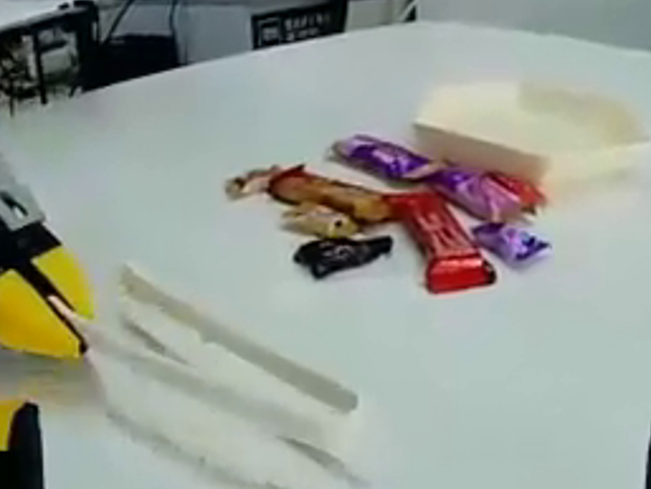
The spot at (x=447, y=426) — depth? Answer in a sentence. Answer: The spot at (x=447, y=426) sits 18.9 centimetres from the camera.
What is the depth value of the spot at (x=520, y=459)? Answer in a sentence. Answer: The range from the camera to the spot at (x=520, y=459) is 17.1 centimetres.
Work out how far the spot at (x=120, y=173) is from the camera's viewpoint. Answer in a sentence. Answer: Along the camera's viewing axis, the spot at (x=120, y=173) is 40.7 centimetres out.
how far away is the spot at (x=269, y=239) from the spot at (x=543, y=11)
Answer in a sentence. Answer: The 3D distance between the spot at (x=543, y=11) and the spot at (x=269, y=239) comes to 285.6 centimetres.
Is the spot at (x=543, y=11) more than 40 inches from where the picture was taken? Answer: Yes.
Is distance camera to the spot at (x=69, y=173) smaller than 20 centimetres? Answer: No.
